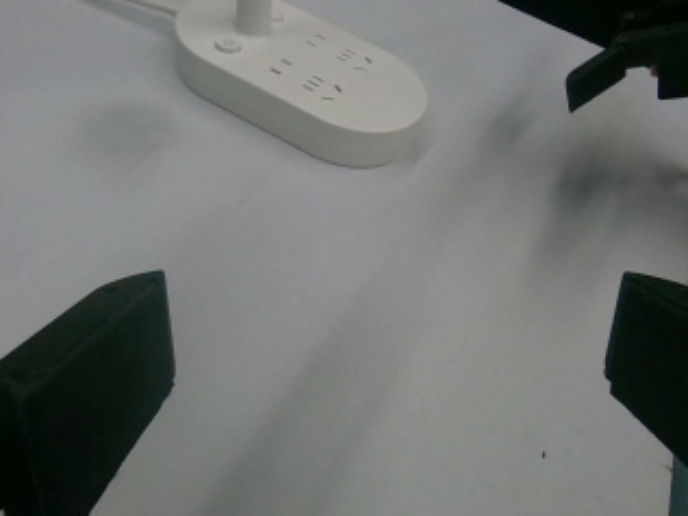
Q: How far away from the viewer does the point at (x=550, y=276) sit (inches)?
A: The depth is 11.2 in.
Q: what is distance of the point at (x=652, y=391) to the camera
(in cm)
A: Somewhere near 7.9 cm.
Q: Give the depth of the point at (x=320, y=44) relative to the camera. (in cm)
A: That's 32.2 cm.
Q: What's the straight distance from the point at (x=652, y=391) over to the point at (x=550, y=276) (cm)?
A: Roughly 21.8 cm in a straight line.
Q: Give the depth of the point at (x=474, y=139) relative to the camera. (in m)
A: Around 0.345 m.
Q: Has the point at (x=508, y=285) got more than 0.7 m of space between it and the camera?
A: No
